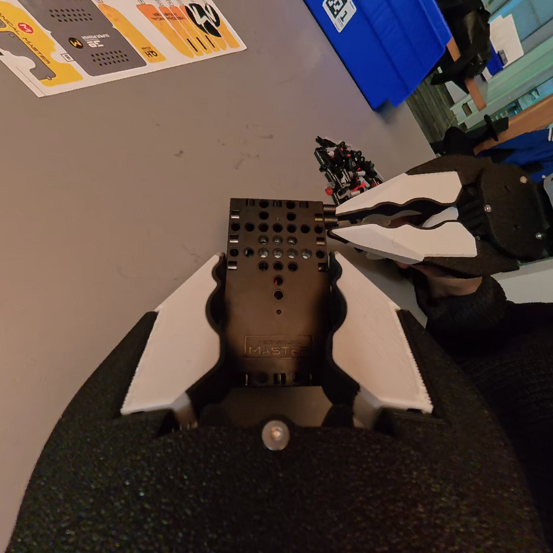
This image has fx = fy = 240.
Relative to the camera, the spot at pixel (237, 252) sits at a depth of 13.7 centimeters.
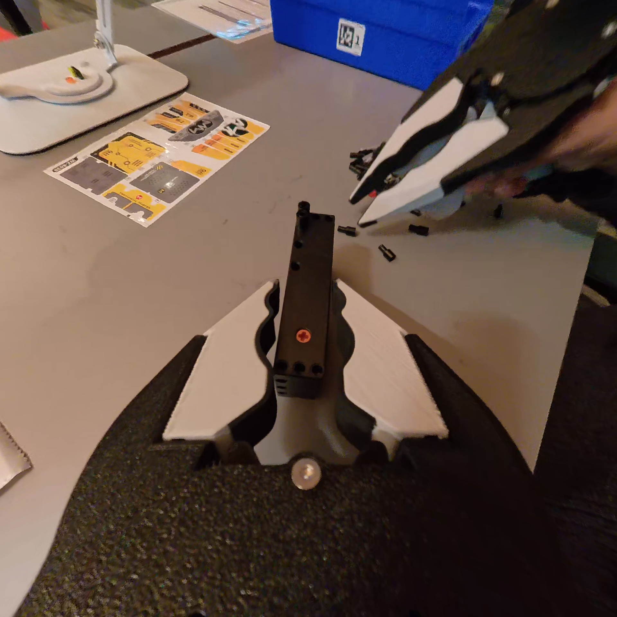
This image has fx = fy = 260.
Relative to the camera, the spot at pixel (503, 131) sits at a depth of 15.0 centimeters.
